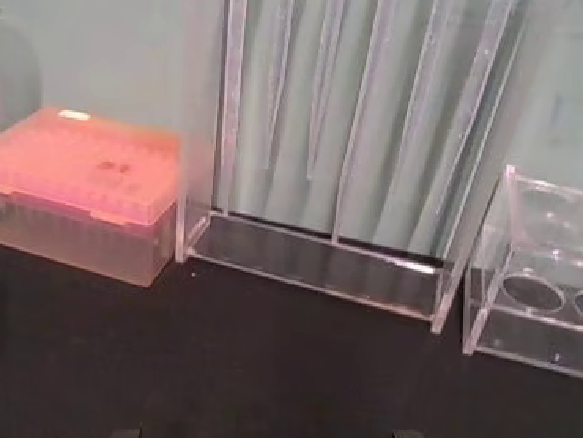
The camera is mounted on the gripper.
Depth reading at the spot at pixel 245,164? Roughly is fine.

Depth: 39cm.

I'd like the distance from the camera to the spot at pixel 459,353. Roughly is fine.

Close to 32cm.

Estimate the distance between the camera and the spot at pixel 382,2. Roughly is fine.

32cm.

